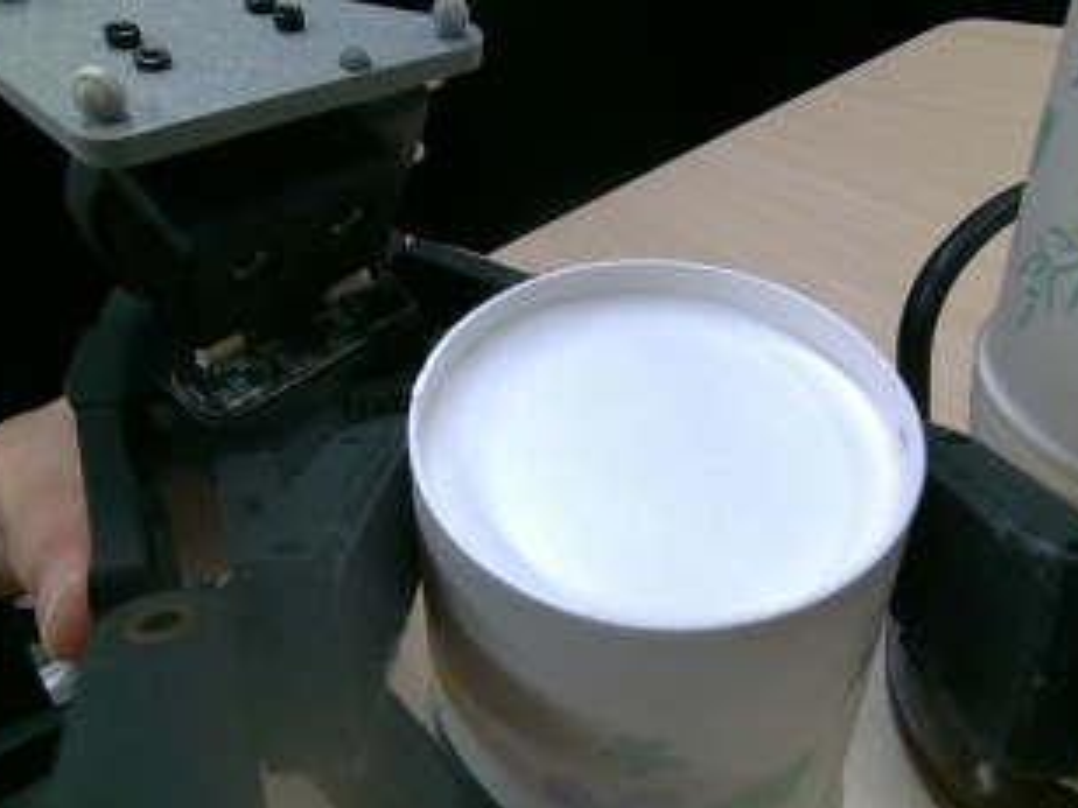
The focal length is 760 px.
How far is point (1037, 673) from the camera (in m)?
0.070
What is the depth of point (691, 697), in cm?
7.0
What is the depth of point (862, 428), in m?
0.082
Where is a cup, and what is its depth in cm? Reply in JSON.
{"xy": [666, 424], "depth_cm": 8.2}
